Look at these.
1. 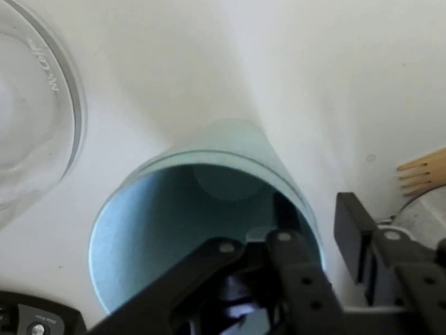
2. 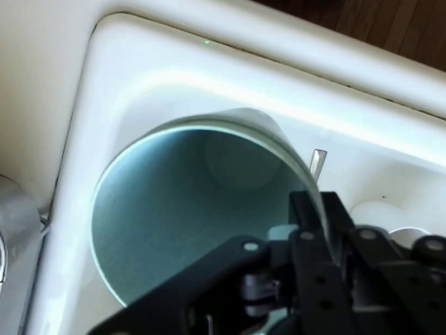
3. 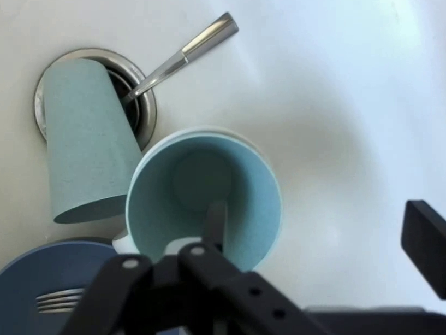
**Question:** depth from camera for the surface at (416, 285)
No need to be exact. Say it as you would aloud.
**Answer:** thirty-eight centimetres

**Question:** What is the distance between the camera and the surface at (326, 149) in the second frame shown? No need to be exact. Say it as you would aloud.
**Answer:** sixty centimetres

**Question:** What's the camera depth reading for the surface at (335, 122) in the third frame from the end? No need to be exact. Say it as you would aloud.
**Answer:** twenty-seven centimetres

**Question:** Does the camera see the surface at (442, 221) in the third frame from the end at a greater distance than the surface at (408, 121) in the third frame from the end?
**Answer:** no

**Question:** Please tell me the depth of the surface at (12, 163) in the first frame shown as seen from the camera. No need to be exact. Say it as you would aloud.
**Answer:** twenty-eight centimetres

